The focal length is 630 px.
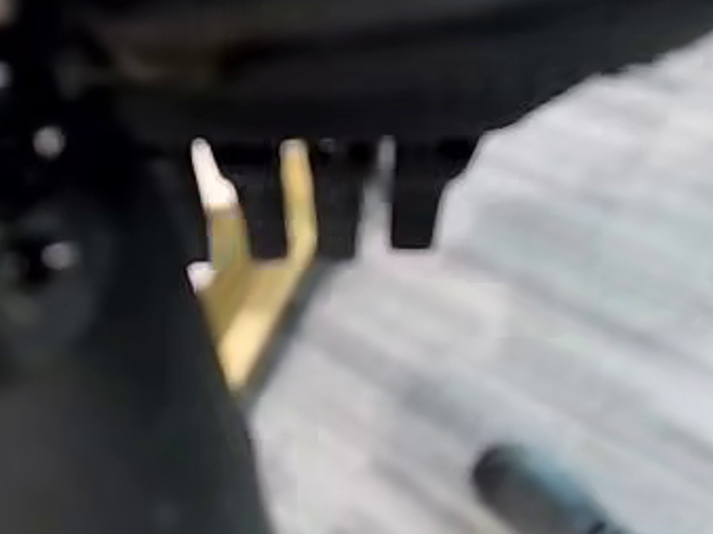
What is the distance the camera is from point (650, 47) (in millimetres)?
68

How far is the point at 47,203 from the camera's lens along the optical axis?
2.44 inches

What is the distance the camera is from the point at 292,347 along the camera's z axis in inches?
26.63

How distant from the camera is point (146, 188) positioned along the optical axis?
72mm

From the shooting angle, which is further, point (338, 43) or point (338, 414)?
point (338, 414)

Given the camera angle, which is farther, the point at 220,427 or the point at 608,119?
the point at 608,119

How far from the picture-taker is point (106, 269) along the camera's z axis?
2.54 inches

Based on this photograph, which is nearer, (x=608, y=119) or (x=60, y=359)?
(x=60, y=359)

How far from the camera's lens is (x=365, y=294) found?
656mm

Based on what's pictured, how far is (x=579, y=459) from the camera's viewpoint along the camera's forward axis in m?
0.553

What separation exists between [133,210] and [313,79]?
2.4 centimetres

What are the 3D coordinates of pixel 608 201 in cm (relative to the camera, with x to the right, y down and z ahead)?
(22.4, -5.9, 58.2)

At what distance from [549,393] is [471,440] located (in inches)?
3.21

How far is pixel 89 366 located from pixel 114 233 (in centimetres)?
1.4

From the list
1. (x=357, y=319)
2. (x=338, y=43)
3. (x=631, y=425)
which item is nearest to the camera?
(x=338, y=43)

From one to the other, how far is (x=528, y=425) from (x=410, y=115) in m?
0.543

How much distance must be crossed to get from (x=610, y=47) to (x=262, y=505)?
7.2 cm

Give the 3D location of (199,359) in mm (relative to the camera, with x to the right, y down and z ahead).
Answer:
(-19, 11, 76)

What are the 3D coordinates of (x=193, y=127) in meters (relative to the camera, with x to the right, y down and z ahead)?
(-0.019, -0.016, 0.072)

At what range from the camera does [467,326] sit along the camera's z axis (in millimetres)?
610

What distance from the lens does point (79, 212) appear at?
0.208 feet

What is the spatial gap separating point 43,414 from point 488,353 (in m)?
0.562

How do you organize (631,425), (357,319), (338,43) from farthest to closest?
(357,319) > (631,425) > (338,43)
